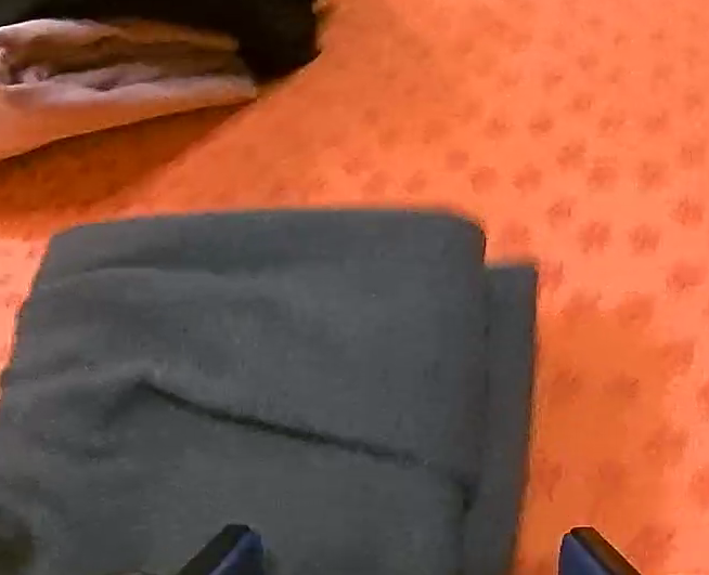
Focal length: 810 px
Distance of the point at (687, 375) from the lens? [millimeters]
around 214 mm

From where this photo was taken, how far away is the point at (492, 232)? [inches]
around 10.8 in

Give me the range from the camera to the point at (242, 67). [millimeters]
around 383 mm

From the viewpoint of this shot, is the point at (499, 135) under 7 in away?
no

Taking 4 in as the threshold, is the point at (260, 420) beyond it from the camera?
yes

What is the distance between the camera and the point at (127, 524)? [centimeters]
around 17.0 cm

